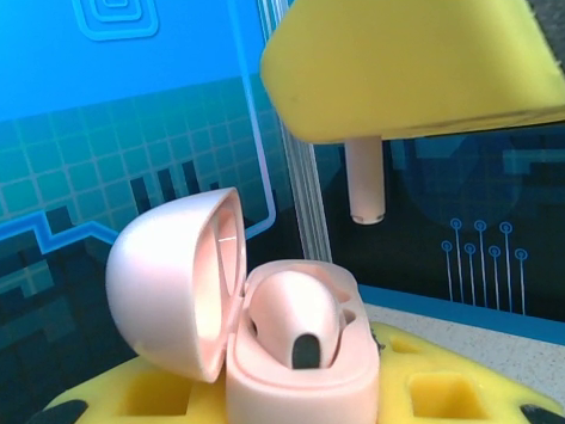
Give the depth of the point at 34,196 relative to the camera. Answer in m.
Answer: The camera is 0.536 m from the point at 34,196.
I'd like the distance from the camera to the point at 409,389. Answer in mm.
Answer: About 65 mm from the camera.
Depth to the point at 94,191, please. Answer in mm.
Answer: Around 588 mm.
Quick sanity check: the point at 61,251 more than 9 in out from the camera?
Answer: yes
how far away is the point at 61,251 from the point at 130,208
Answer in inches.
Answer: Around 4.0 in.
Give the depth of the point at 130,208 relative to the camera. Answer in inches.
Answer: 24.6 in from the camera.
